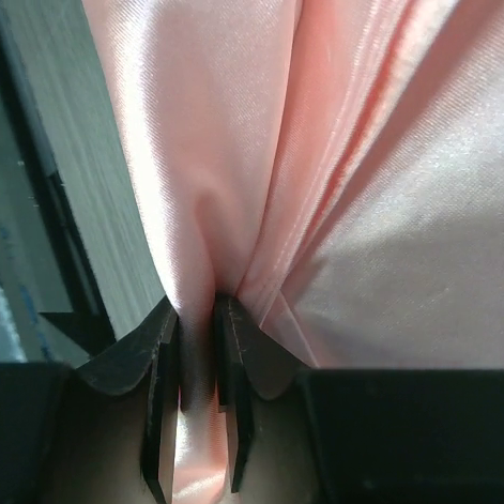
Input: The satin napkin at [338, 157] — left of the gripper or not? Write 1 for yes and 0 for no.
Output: 0
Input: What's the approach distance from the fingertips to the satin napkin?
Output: Looks like 0.7 cm.
